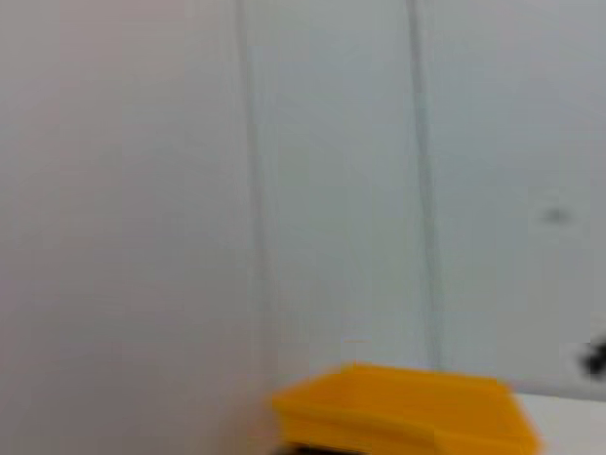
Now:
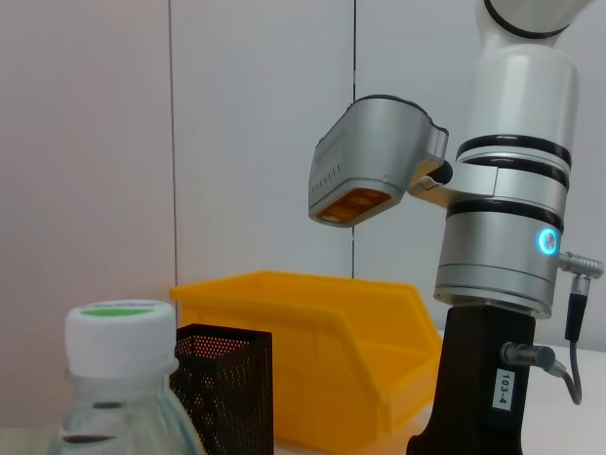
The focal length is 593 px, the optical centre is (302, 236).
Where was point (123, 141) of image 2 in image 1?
[223, 269]
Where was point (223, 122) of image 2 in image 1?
[307, 228]
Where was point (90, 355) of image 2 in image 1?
out of view
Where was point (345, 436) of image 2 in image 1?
out of view
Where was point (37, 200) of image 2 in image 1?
[158, 341]
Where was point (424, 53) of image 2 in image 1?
[489, 125]
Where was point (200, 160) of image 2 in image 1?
[289, 269]
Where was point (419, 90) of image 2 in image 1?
[488, 160]
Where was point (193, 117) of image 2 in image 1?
[280, 232]
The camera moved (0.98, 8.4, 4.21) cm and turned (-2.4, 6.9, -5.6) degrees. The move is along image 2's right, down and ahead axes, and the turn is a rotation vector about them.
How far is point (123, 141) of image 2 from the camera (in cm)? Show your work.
In image 1: (223, 269)
Lens distortion: small
Without the rotation = (223, 269) rotated by (2.4, -6.9, 5.6) degrees = (147, 233)
Parallax in y = 233 - 141 = 92 px
Pixels from centre = 233 - 236 = -3 px
Depth = (focal length × move down - pixels from centre × move ahead) / parallax = (593 × 8.4 - (-3) × 4.21) / 92 = (4981.2 - (-12.63)) / 92 = 4993.83 / 92 = 54.3 cm
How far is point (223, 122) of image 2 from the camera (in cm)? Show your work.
In image 1: (307, 228)
Lens distortion: small
Without the rotation = (307, 228) rotated by (2.4, -6.9, 5.6) degrees = (237, 200)
Parallax in y = 200 - 122 = 78 px
Pixels from centre = 200 - 236 = -36 px
Depth = (focal length × move down - pixels from centre × move ahead) / parallax = (593 × 8.4 - (-36) × 4.21) / 78 = (4981.2 - (-151.56)) / 78 = 5132.76 / 78 = 65.8 cm
